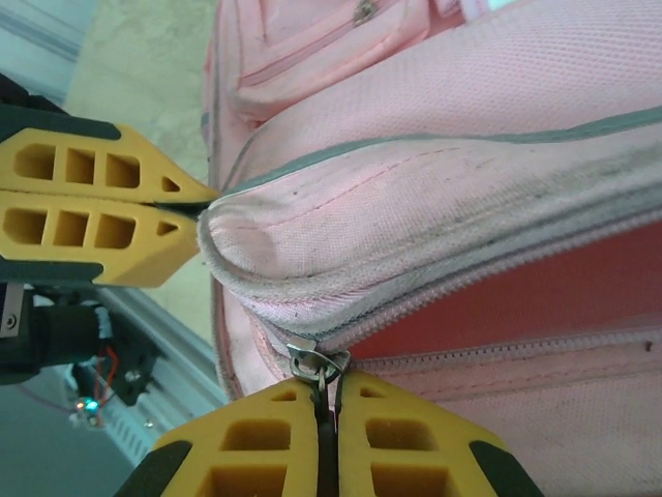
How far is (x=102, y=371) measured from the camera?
1.439 ft

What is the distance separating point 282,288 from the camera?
0.309ft

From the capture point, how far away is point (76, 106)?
555 millimetres

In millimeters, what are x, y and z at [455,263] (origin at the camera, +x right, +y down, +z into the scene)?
(27, 4, 86)

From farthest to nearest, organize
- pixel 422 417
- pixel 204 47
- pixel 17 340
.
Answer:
pixel 204 47 > pixel 17 340 > pixel 422 417

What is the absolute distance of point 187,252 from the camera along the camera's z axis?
0.460 feet

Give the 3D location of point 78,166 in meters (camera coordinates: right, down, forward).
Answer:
(-0.080, -0.025, 0.129)

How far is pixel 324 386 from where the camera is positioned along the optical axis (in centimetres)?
8.2

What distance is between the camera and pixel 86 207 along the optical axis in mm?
124

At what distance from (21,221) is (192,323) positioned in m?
0.282

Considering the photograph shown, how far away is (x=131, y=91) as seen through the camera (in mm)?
486

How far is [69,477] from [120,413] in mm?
126

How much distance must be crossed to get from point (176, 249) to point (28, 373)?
1.121 feet

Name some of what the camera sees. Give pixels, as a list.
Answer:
- bag [465, 124]

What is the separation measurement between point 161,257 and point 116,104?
1.511 feet

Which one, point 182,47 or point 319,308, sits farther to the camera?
point 182,47

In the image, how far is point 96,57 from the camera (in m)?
0.539
